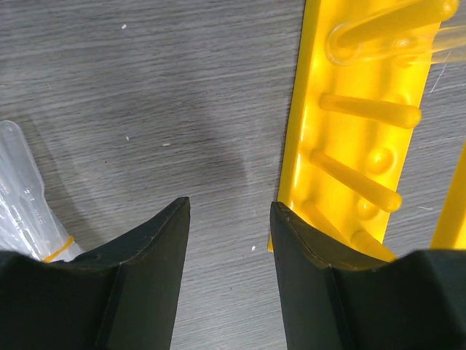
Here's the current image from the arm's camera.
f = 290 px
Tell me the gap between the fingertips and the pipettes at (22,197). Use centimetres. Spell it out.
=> ten centimetres
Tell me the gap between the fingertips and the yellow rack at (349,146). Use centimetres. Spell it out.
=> eight centimetres
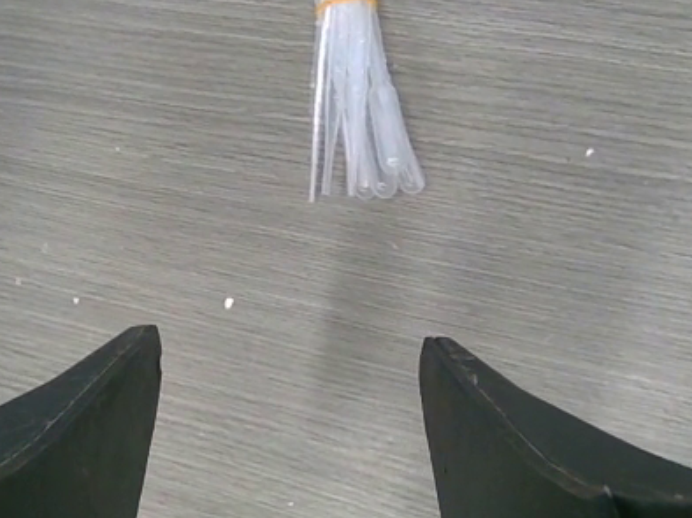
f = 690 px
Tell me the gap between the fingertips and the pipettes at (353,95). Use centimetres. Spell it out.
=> seventeen centimetres
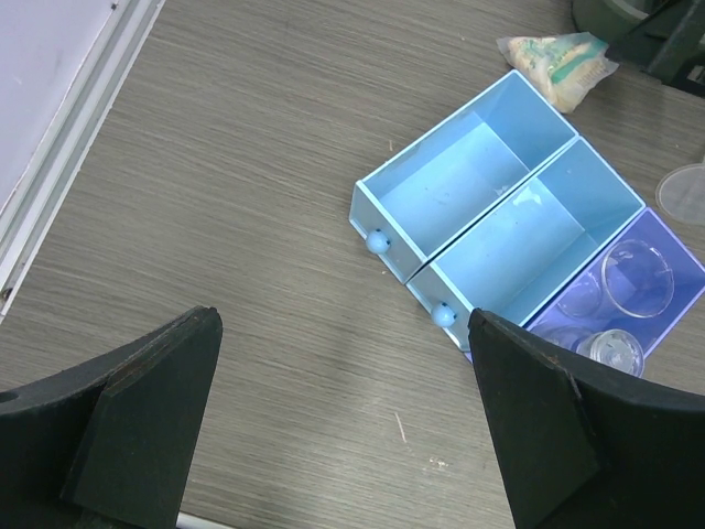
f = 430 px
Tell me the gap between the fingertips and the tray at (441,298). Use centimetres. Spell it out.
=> eighteen centimetres
